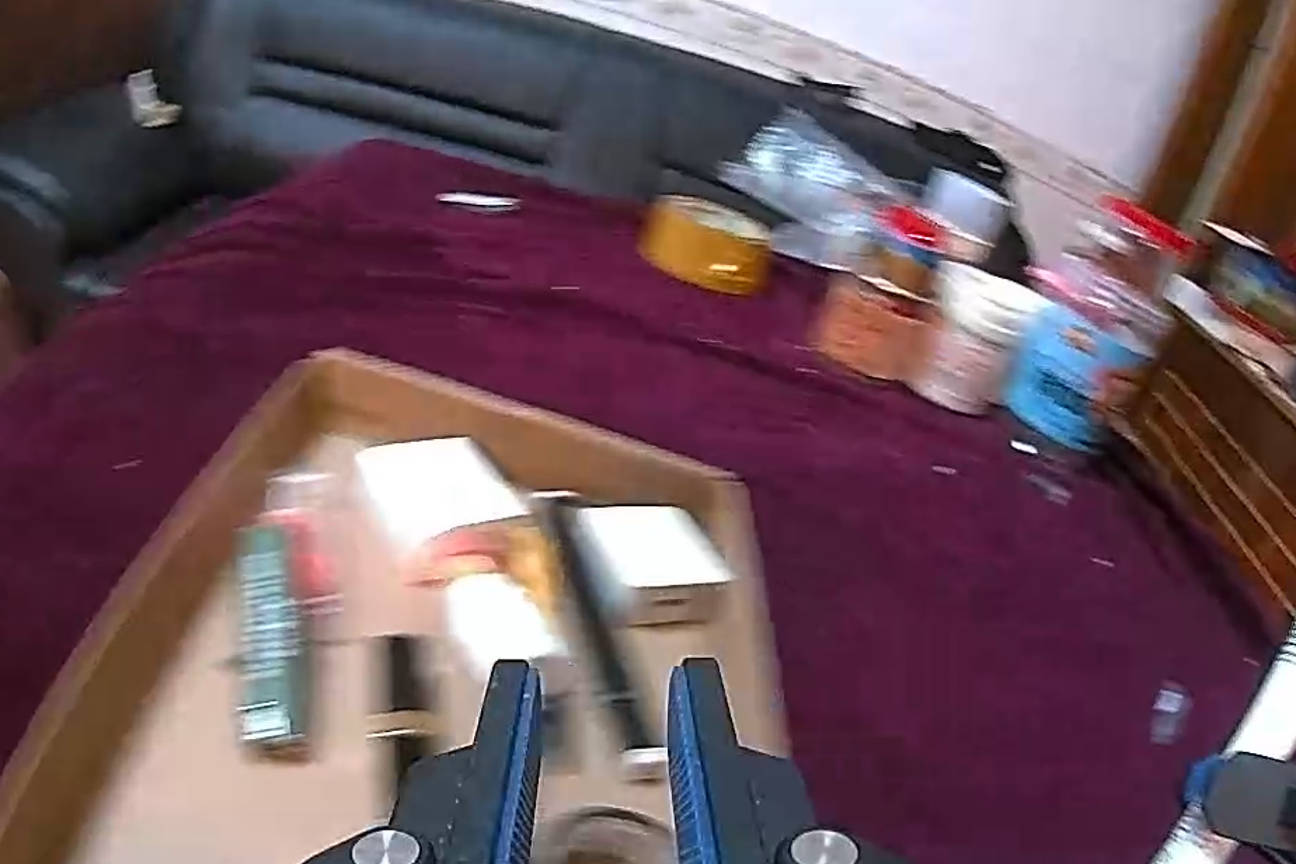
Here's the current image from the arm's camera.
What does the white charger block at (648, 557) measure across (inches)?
2.3 in
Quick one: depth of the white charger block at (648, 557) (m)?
0.343 m
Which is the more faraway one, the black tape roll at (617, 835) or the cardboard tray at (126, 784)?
the black tape roll
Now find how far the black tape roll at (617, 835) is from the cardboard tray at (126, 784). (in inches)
5.9 in
